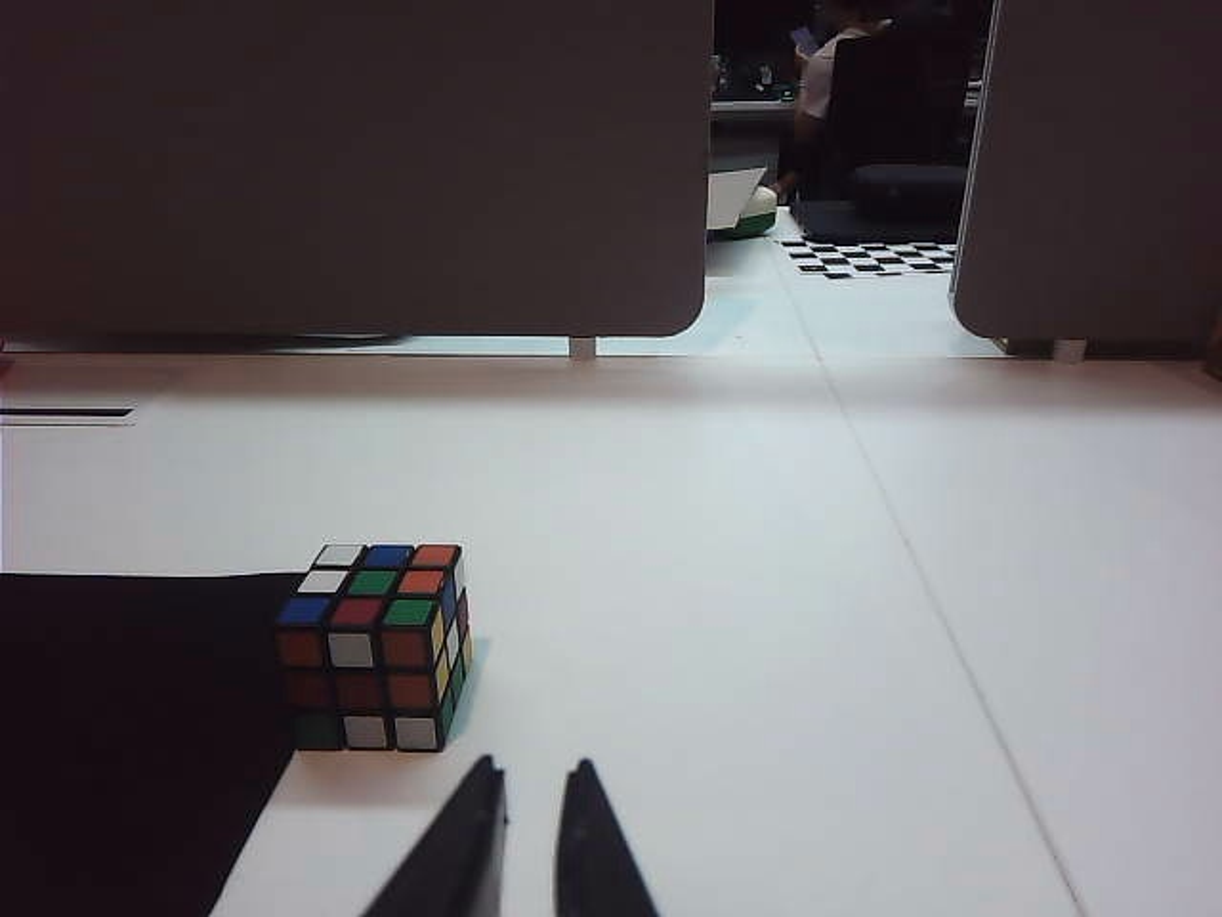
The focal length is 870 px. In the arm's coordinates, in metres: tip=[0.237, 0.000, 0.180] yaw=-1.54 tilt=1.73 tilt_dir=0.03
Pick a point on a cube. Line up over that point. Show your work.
Cube: at (375, 650)
Spot straight below the gripper: below the picture
Offset right in the picture ≈ -0.082 m
Offset up in the picture ≈ 0.185 m
Picture right, in the arm's axes = (cos(yaw), sin(yaw)) = (cos(-1.54), sin(-1.54)) = (0.031, -1.000)
Picture up, in the arm's axes = (-sin(yaw), cos(yaw)) = (1.000, 0.031)
Move = offset right · picture right + offset up · picture up = -0.082 · (0.031, -1.000) + 0.185 · (1.000, 0.031) = (0.182, 0.088) m
Target = tip + move = (0.237, 0.000) + (0.182, 0.088) = (0.419, 0.088) m
Length of the move = √(0.182² + 0.088²) = 0.202 m
Lined up already (within 0.02 m)? 0.202 ≥ 0.02, so no
